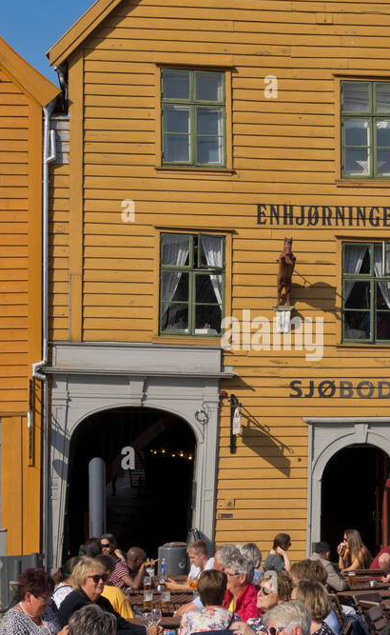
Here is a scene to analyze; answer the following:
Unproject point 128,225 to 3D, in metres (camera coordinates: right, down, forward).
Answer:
(-1.12, -1.56, 19.44)

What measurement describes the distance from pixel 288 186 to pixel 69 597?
38.5ft

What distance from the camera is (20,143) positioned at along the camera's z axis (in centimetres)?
1961

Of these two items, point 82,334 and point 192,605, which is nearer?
point 192,605

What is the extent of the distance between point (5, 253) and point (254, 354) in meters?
4.56

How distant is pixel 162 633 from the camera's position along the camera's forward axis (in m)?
9.78

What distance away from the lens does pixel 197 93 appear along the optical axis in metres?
19.8

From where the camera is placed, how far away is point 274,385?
63.6 ft

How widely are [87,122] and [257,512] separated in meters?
7.24

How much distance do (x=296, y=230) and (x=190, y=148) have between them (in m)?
2.31

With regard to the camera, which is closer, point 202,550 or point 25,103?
point 202,550

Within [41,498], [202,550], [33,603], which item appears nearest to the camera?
[33,603]

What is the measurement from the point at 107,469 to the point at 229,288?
9.13 metres

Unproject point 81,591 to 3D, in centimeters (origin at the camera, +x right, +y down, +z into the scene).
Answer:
(-95, 230, 942)

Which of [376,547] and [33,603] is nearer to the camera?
[33,603]

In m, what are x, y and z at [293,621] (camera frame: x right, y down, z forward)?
(0.57, 1.75, 6.40)

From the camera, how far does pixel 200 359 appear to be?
19.2m

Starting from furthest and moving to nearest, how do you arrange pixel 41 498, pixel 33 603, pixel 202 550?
pixel 41 498 → pixel 202 550 → pixel 33 603

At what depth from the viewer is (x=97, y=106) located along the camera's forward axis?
64.2 ft

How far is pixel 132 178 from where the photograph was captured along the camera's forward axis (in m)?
19.5

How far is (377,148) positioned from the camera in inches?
788

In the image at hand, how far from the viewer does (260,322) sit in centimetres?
1948

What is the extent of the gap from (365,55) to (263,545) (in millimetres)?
8769
